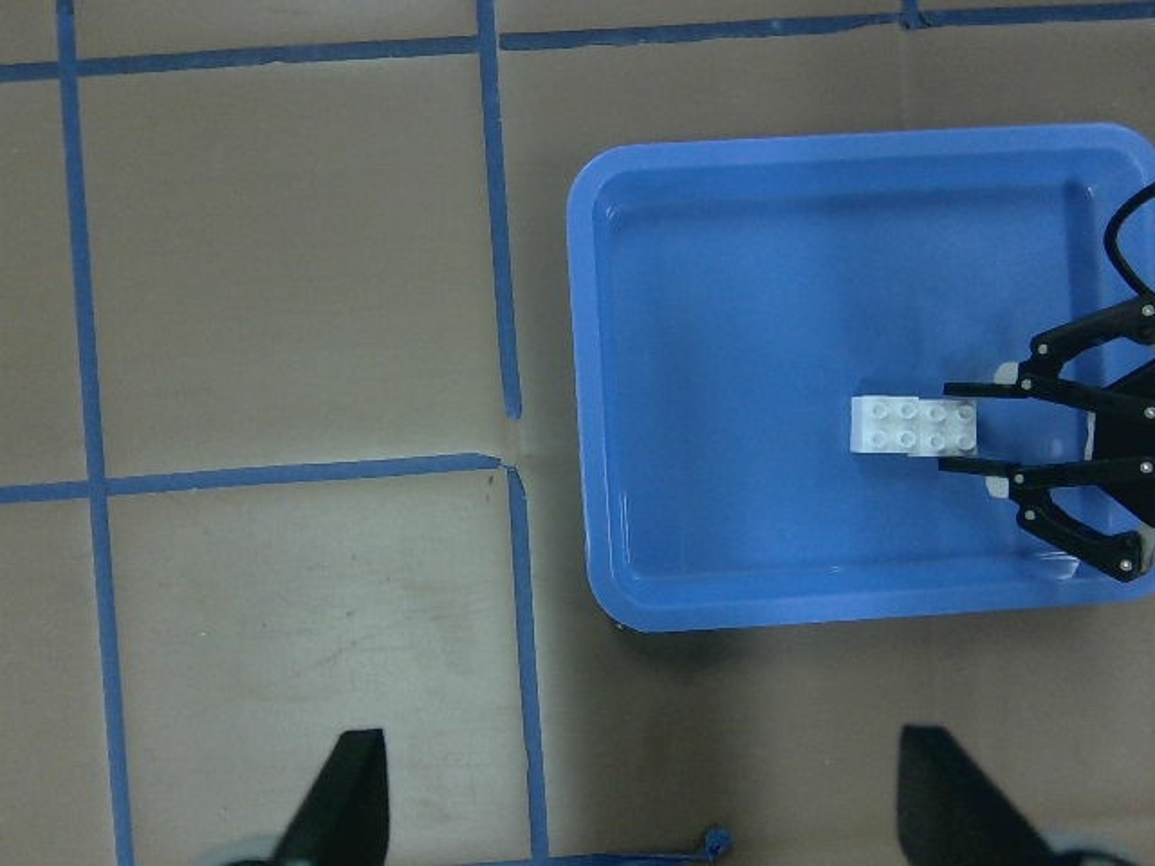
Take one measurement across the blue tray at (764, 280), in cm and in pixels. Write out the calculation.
True span ≈ 26.5 cm
Edge pixels: (858, 136), (881, 616)
Span in the image = √((881 - 858)² + (616 - 136)²) = 481 px
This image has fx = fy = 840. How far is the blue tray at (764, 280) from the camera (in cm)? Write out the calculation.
Distance = focal length · true span / span in the image = 840 · 26.5 / 481 = 46.3 cm
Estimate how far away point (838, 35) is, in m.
0.492
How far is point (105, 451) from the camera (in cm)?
48.7
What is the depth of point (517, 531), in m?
0.491
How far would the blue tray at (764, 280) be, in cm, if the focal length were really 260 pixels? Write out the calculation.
Distance = focal length · true span / span in the image = 260 · 26.5 / 481 = 14.3 cm
